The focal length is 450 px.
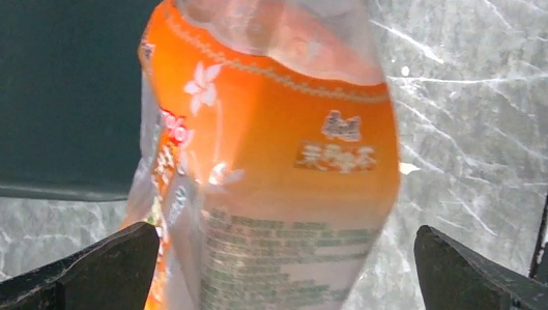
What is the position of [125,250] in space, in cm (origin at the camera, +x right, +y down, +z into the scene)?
(-4.1, 2.7, 12.6)

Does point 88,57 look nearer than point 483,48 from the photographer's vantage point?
Yes

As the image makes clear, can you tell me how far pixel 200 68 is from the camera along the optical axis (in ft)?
0.357

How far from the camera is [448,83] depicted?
38.4 centimetres

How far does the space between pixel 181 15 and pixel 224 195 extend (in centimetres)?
5.1

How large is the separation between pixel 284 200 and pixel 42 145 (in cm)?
24.6

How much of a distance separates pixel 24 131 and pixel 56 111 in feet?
0.096

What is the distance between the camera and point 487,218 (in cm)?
35.3

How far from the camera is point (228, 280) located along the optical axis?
0.112 metres

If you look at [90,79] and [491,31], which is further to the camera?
[491,31]

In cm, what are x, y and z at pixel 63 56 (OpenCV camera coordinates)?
(-14.1, -6.6, 31.4)

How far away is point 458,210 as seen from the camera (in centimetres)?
36.2

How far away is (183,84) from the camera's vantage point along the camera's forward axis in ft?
0.365

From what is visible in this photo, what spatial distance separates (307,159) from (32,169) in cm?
24.7

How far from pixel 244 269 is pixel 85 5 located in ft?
0.947

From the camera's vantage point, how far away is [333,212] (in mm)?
112

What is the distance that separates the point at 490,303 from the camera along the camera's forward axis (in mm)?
84

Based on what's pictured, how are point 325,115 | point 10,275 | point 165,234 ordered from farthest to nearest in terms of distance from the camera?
point 10,275
point 165,234
point 325,115

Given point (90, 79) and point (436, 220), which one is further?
point (436, 220)

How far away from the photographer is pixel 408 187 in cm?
38.1

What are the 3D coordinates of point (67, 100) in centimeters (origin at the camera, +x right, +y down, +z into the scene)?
(-14.1, -3.7, 31.8)

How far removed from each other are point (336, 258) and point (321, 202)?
0.069 feet

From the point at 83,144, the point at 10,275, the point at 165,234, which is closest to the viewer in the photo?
the point at 165,234
